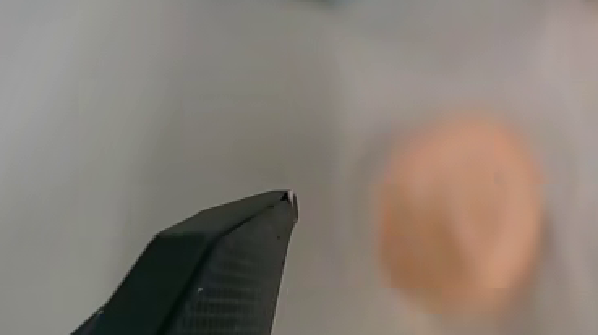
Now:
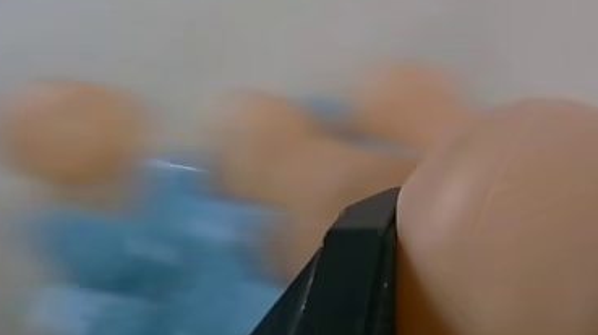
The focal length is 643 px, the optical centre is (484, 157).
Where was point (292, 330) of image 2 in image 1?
on the gripper
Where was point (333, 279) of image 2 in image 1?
on the gripper
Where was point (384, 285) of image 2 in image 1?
on the gripper
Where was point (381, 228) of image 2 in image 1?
on the gripper
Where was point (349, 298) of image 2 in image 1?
on the gripper
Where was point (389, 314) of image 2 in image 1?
on the gripper
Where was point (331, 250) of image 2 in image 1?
on the gripper
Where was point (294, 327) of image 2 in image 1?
on the gripper
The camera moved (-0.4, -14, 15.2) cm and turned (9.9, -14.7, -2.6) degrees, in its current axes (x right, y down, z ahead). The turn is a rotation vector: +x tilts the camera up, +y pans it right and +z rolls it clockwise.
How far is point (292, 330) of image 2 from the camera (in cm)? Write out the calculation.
Same point in image 1: it moves with the camera, so can't triangulate
Estimated depth ≈ 6.5 cm
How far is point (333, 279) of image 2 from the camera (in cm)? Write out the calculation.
Same point in image 1: it moves with the camera, so can't triangulate
Estimated depth ≈ 6.9 cm
